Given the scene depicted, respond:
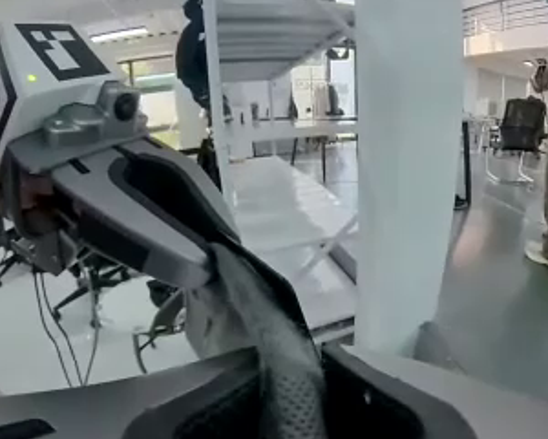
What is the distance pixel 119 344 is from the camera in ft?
4.55

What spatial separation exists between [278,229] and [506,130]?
313.3 centimetres

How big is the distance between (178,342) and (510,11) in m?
8.02

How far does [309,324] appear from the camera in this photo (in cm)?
120.5

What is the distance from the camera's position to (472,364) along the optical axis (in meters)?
0.73

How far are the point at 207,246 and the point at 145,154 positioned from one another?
8.5 cm

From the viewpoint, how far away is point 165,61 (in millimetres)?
5071

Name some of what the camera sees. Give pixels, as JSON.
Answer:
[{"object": "strip", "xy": [289, 377]}]

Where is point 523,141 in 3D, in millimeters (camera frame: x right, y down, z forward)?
(2814, -884, 2340)

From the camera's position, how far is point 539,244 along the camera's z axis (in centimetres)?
129.2

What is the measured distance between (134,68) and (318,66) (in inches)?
157.14

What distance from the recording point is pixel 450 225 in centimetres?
80.4

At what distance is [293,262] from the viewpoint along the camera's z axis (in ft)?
5.58

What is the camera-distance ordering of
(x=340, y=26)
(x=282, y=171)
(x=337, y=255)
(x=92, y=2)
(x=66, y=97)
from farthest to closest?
(x=92, y=2), (x=282, y=171), (x=337, y=255), (x=340, y=26), (x=66, y=97)

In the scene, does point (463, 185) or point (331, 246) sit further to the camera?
point (463, 185)

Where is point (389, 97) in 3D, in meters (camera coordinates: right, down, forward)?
(0.305, -0.326, 0.657)

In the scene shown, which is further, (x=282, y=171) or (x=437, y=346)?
(x=282, y=171)

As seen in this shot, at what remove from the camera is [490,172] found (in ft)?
9.65
